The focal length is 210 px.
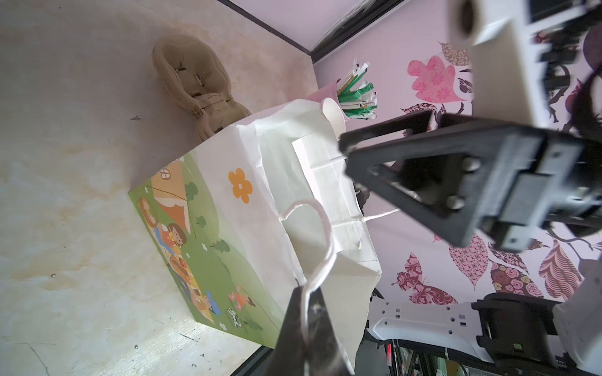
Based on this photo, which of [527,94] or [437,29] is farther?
[437,29]

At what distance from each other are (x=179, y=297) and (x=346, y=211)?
0.915 ft

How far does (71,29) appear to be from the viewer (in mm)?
282

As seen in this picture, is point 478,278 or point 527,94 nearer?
point 527,94

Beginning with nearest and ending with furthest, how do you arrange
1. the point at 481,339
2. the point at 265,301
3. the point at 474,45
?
the point at 474,45 → the point at 265,301 → the point at 481,339

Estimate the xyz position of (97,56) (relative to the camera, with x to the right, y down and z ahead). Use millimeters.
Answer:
(-293, -162, 298)

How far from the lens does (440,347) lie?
0.35 metres

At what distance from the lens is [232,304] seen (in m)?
0.24

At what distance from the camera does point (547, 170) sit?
100 mm

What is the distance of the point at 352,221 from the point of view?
260 millimetres

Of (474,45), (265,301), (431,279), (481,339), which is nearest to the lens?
(474,45)

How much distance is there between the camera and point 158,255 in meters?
0.31

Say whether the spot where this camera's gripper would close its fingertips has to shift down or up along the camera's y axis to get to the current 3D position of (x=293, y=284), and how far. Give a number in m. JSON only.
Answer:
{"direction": "down", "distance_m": 0.021}

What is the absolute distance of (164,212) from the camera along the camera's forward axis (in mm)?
247

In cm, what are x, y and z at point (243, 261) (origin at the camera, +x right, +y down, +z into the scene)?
(-5.5, 6.9, 18.8)

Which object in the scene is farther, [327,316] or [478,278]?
[478,278]

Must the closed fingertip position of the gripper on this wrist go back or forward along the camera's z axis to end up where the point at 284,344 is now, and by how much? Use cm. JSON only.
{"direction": "back", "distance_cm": 3.2}

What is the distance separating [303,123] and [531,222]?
0.625 ft

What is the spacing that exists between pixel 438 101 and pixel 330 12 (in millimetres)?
436

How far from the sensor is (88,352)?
24.0 cm

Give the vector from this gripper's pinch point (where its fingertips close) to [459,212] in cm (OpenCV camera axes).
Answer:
(8.6, -3.3, 2.1)

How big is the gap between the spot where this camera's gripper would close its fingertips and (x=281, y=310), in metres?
0.10

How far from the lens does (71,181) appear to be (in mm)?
255

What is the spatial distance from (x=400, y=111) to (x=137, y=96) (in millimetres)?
677

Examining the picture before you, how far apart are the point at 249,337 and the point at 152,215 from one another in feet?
0.61

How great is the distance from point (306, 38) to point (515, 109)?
78.9cm

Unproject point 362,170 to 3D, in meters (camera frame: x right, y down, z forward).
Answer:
(0.035, -0.005, 0.127)
